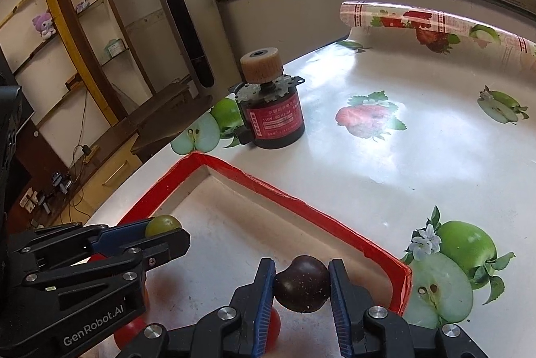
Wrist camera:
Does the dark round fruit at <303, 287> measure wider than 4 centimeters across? no
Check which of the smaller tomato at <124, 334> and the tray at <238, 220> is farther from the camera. the tray
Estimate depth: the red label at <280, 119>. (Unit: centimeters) around 21.3 centimeters
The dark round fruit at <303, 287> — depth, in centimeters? around 10.9 centimeters
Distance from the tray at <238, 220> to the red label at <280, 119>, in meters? around 0.096 meters
